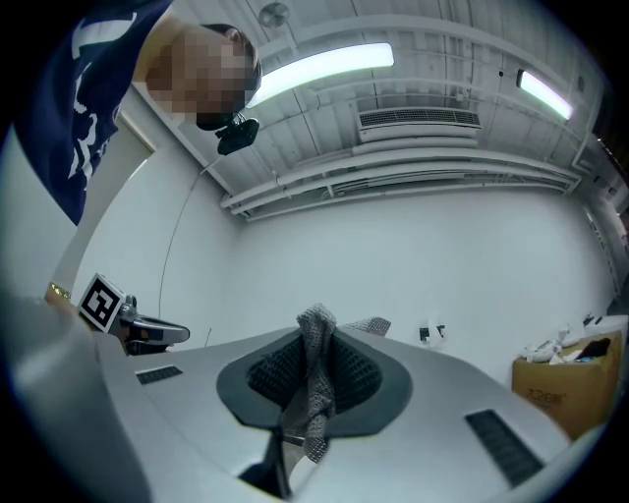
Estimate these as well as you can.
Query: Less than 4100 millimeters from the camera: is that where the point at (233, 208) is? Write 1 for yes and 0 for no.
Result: 1
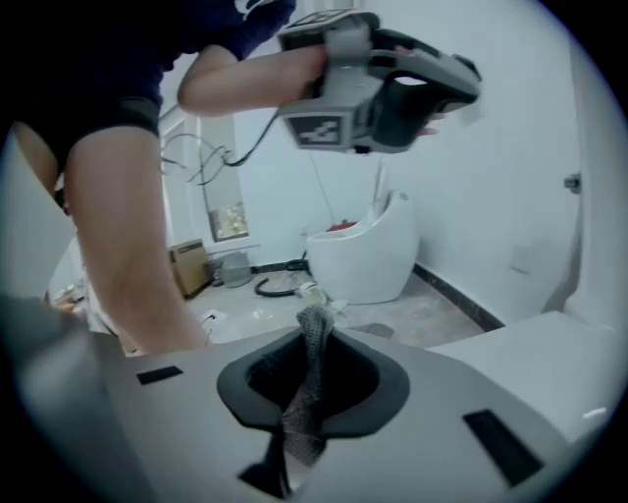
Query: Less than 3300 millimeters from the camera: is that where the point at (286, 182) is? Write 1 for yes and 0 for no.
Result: 1
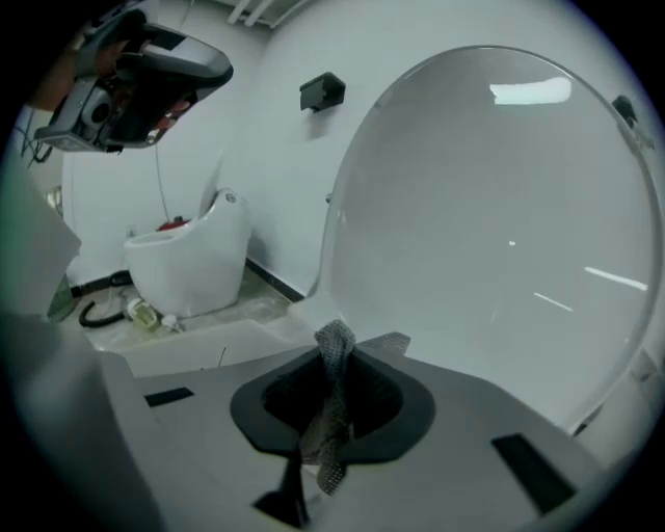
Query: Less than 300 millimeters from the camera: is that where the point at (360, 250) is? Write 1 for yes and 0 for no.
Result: 1
